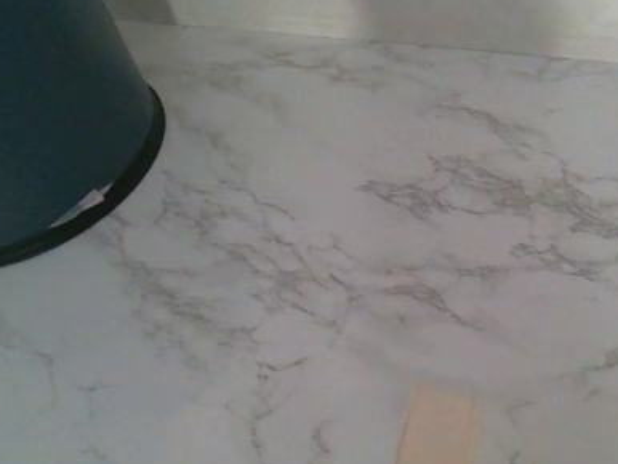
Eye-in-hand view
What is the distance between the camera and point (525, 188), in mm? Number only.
408

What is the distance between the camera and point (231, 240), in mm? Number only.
433

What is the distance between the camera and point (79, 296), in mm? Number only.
429

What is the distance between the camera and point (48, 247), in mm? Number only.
462

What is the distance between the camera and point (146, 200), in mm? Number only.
477

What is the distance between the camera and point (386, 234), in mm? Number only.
408

